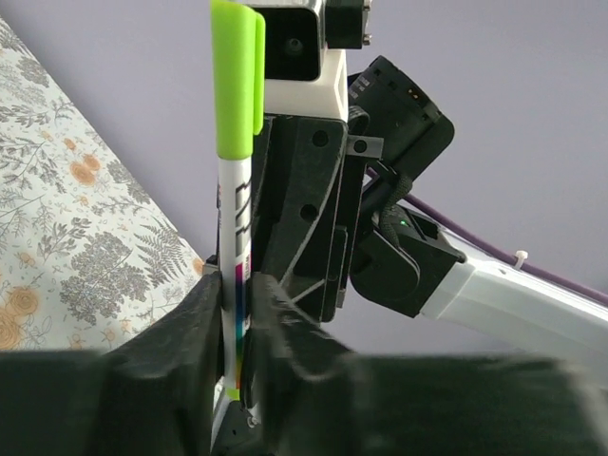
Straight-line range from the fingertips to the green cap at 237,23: 3.4 inches.
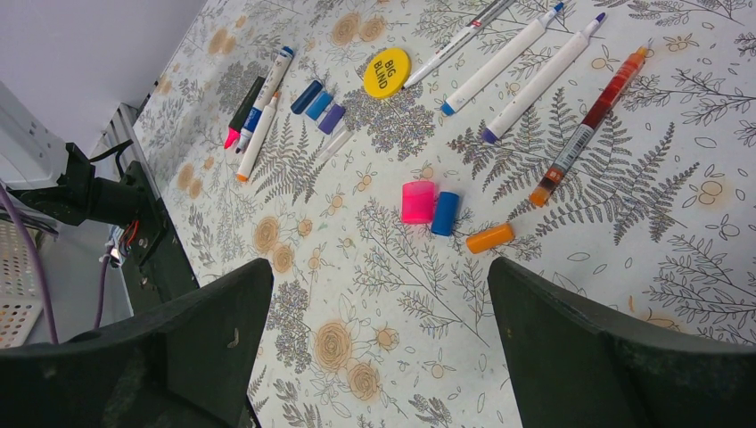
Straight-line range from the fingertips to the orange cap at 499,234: 5.3 inches.
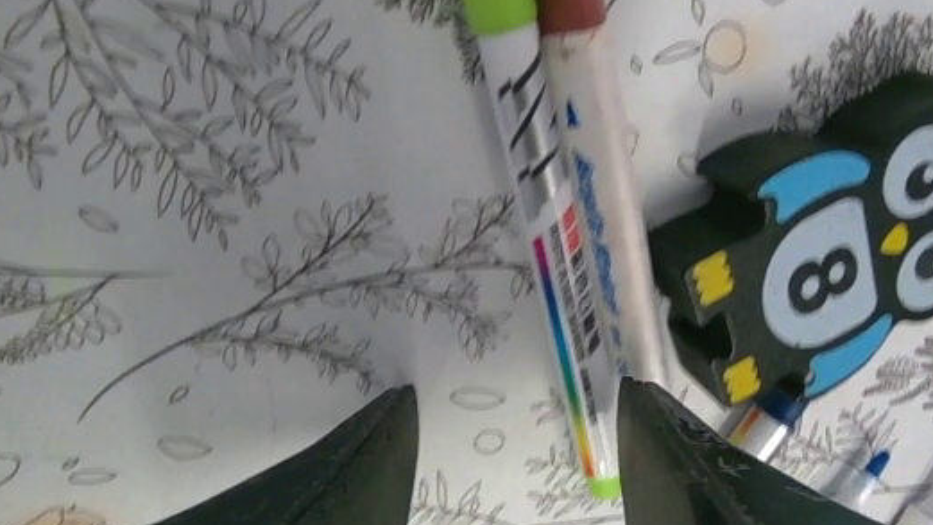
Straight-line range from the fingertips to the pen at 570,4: 2.8 inches.
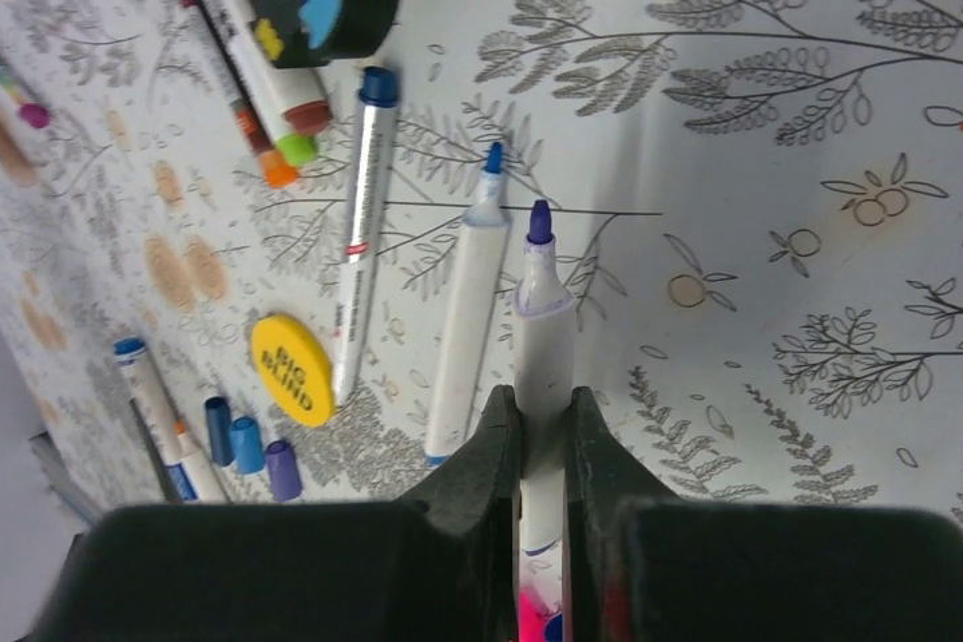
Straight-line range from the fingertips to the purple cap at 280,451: 7.2 inches.
